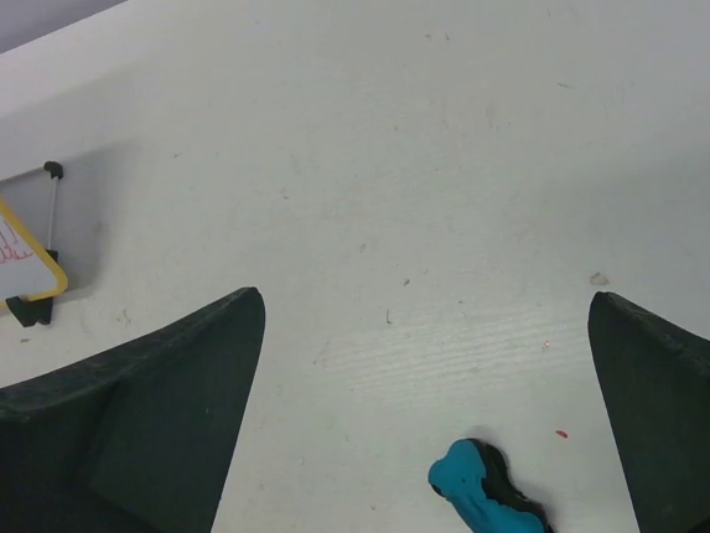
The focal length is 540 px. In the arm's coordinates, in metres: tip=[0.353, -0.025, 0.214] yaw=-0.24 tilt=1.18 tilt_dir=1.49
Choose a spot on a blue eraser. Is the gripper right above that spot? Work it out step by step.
Blue eraser: pixel (471, 482)
Spot straight below the gripper: (548, 349)
Gap right in the image ≈ -0.045 m
Gap up in the image ≈ -0.077 m
Image right, in the arm's axes = (cos(yaw), sin(yaw)) = (cos(-0.24), sin(-0.24)) = (0.971, -0.238)
Image up, in the arm's axes = (-sin(yaw), cos(yaw)) = (0.238, 0.971)
Move = gap right · image right + gap up · image up = -0.045 · (0.971, -0.238) + (-0.077) · (0.238, 0.971) = (-0.062, -0.064) m
Target = tip + move = (0.353, -0.025) + (-0.062, -0.064) = (0.291, -0.089) m
Length of the move = √((-0.062)² + (-0.064)²) = 0.089 m
Lined up (within 0.02 m)? 0.089 ≥ 0.02, so no
